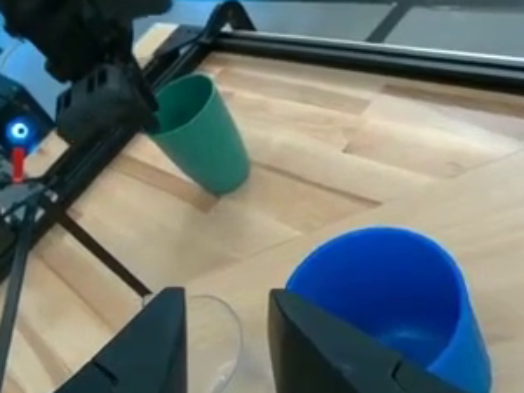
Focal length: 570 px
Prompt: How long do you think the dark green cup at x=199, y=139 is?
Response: 118 mm

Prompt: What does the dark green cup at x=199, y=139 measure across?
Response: 69 mm

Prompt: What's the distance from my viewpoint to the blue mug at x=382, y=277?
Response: 294 mm

